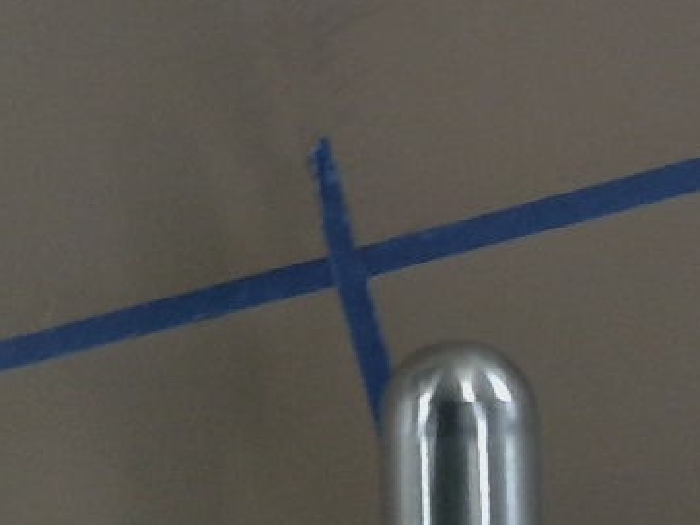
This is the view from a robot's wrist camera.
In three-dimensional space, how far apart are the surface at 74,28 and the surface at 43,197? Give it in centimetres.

I'd say 5.6cm.

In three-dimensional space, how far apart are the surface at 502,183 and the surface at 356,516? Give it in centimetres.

I'd say 11.1cm.

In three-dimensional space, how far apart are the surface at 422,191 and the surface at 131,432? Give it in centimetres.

I'd say 11.9cm.

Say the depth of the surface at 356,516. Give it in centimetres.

It's roughly 27.7cm from the lens.

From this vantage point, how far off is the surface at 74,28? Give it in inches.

Estimated at 11.8in.

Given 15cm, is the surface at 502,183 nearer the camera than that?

Nope

